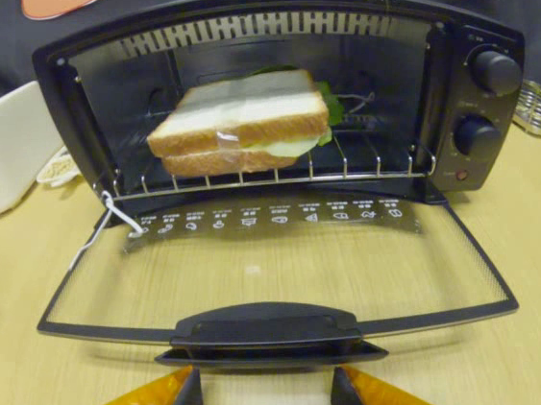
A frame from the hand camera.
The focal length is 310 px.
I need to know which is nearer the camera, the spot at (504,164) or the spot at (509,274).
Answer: The spot at (509,274).
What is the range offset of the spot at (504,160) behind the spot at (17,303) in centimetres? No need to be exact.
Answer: Around 11 cm.
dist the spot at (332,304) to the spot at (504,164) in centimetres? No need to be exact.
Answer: Around 30 cm.
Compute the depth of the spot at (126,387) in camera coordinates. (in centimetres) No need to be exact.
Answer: Around 13 cm.
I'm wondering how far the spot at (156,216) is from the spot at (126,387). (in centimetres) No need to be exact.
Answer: Around 15 cm.
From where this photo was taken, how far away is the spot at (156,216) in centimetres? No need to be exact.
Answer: Around 24 cm.
